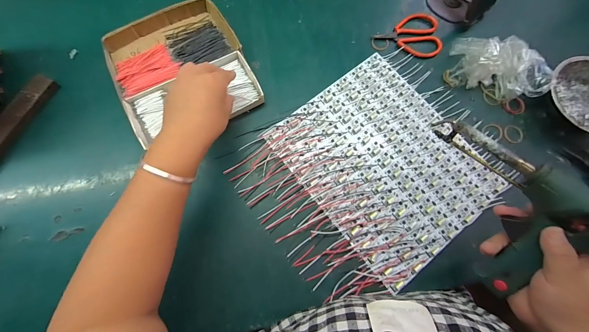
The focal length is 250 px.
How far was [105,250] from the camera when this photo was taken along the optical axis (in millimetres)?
230

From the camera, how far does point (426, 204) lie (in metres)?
0.36

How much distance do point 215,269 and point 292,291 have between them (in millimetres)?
109

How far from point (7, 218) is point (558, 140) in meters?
0.80

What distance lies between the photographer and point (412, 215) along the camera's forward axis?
1.187ft

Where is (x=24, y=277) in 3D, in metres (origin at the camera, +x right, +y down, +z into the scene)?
(-0.351, 0.144, 0.329)

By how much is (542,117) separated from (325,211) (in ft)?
1.19

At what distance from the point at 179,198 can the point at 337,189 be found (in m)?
0.21

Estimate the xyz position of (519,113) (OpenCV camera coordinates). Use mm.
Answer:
(346, -81, 389)

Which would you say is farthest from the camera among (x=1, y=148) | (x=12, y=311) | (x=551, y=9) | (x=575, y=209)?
(x=551, y=9)

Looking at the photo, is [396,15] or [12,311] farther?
[396,15]

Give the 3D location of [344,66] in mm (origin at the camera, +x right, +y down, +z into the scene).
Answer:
(83, -165, 421)

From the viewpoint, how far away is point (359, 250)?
34.9cm

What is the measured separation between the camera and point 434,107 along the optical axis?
1.310ft

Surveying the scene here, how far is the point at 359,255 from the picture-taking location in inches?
13.65

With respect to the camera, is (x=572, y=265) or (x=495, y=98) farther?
(x=495, y=98)

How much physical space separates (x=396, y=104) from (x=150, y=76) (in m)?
0.39

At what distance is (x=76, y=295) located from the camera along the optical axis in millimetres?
214

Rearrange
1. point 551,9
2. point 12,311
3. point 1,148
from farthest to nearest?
1. point 551,9
2. point 1,148
3. point 12,311

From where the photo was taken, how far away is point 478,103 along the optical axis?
1.324 ft

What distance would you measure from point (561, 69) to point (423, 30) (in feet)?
0.66

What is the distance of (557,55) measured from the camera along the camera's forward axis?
63.1 cm

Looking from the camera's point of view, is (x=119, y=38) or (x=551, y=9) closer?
(x=119, y=38)
